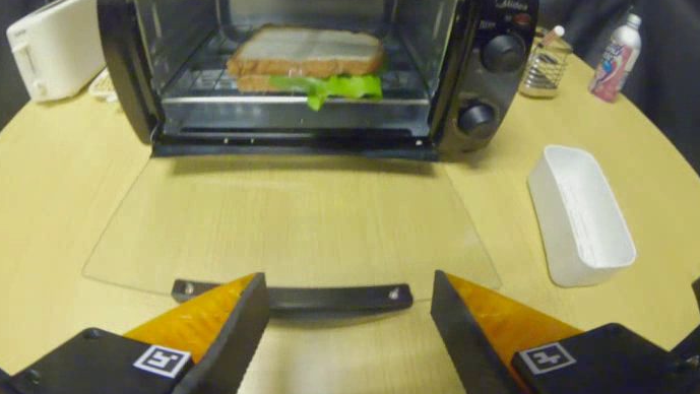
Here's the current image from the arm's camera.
Operator: Give the pixel coordinates of the toaster oven. It may not be in the frame, in which case answer "N/A".
Robot: (321,59)
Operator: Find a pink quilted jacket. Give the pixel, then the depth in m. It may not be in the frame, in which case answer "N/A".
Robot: N/A
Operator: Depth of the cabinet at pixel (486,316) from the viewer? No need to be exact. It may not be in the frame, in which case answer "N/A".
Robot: N/A
Operator: how far between the spot at pixel (306,362) and the bottle at pixel (617,59)
No need to be exact. It may not be in the frame, in which case answer "N/A".
Robot: around 0.63 metres
